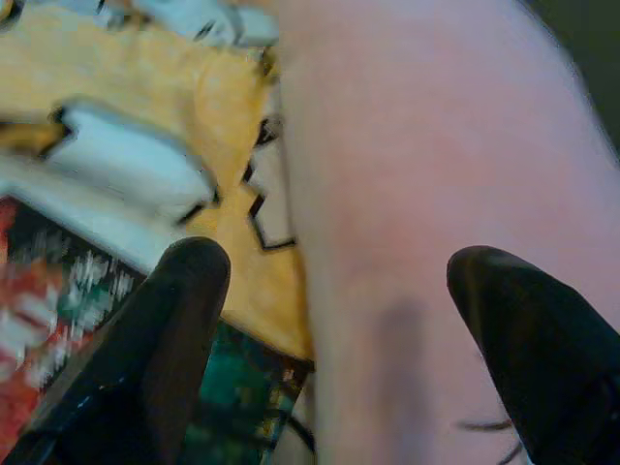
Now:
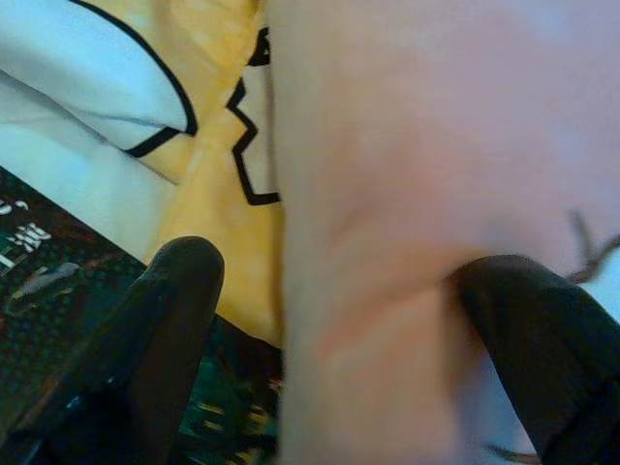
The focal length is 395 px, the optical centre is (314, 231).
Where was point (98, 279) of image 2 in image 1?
hidden
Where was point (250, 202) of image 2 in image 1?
[263, 252]
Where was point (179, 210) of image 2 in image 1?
hidden
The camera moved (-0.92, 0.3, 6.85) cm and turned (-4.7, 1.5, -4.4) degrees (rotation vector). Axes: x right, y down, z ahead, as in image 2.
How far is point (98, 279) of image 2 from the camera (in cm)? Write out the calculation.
In image 1: hidden, so can't triangulate
Depth ≈ 15.1 cm
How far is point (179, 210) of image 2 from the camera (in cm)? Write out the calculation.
In image 1: hidden, so can't triangulate
Depth ≈ 18.3 cm
